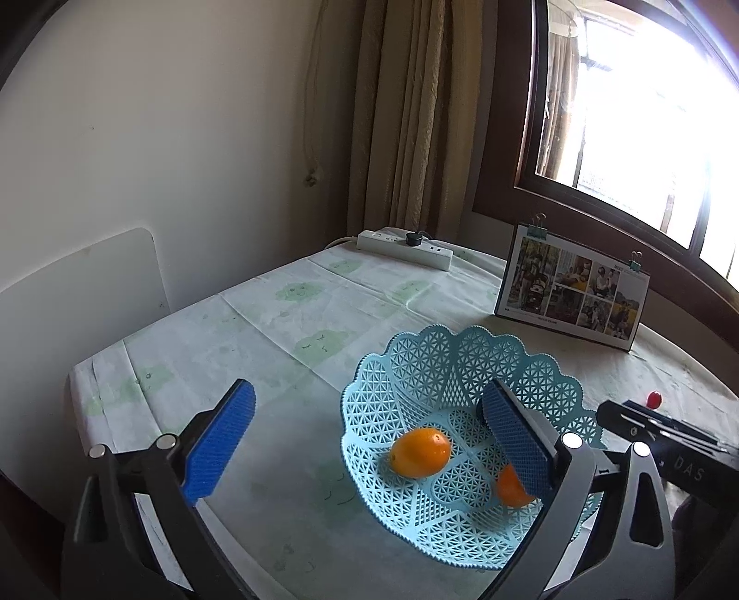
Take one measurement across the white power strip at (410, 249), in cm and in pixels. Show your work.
True size: about 18.6 cm
Opposite edges: (358, 236), (451, 259)
Size in pixels = sqrt((451 - 358)^2 + (259 - 236)^2) = 96 px
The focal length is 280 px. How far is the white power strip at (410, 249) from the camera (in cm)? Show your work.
Depth = focal length * true size / size in pixels = 280 * 18.6 / 96 = 54.2 cm
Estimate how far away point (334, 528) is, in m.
0.143
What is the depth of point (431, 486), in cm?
17.6
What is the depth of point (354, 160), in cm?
78.7
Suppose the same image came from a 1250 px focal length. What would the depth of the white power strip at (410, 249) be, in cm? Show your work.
Depth = focal length * true size / size in pixels = 1250 * 18.6 / 96 = 242.2 cm
